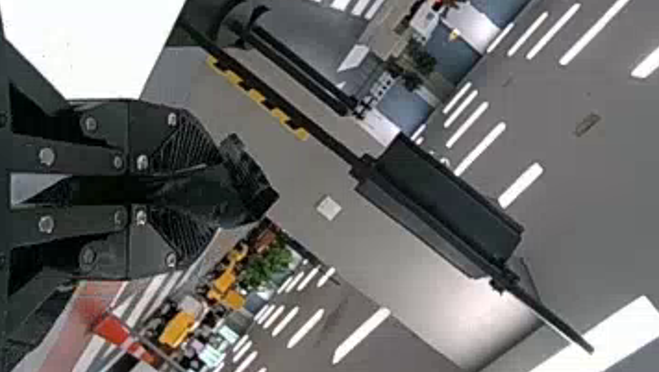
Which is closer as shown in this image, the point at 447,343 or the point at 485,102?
the point at 447,343

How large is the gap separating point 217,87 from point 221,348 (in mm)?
8627

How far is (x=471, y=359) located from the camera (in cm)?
257.5

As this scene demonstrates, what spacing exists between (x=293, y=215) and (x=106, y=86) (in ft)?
6.804

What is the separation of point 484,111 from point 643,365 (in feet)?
20.699

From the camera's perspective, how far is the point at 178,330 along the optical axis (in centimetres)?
810.1

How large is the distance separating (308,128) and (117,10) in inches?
48.35

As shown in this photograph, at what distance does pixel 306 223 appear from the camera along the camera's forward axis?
256.3 cm

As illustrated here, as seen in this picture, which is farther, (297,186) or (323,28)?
(323,28)

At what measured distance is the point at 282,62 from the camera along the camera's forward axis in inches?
94.37

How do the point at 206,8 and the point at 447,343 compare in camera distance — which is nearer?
the point at 206,8

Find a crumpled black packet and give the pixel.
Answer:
(239,186)

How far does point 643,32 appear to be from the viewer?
389.1 centimetres

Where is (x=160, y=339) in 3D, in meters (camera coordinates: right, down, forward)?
(-3.300, 3.014, 7.926)

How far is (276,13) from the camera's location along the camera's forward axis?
282.0 cm

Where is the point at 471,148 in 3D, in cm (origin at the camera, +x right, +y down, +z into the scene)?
(232.9, -60.6, 647.8)

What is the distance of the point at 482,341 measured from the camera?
2519mm

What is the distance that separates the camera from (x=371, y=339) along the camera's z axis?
4.679 metres
